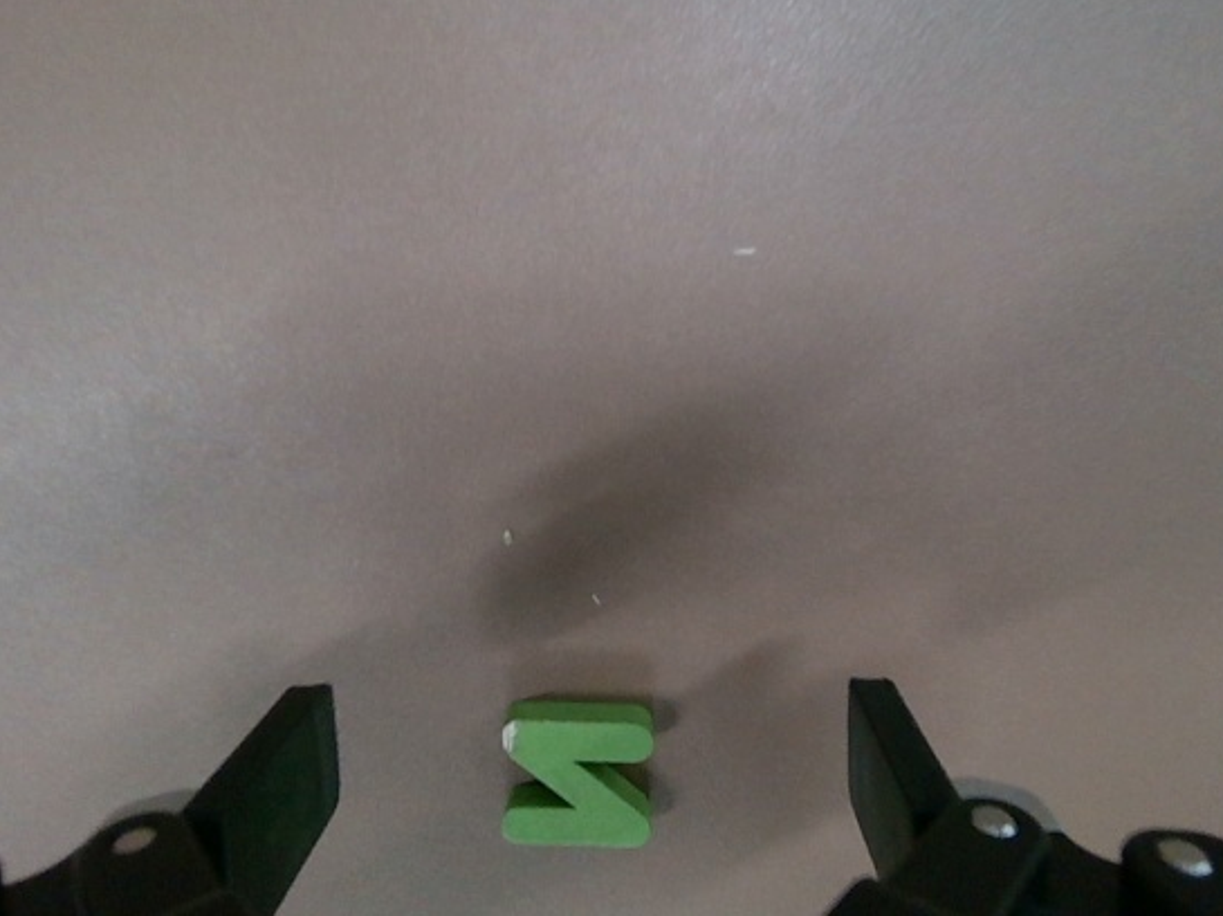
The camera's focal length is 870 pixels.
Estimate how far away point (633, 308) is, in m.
0.169
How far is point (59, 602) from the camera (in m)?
0.181
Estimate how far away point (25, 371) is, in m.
0.171
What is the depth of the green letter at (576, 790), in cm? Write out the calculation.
Actual size ≈ 3.1 cm
Opposite edges: (576, 701), (576, 845)
Size in the image = 845 - 701 = 144 px
Distance from the camera = focal length × actual size / size in the image = 870 × 3.1 / 144 = 18.7 cm
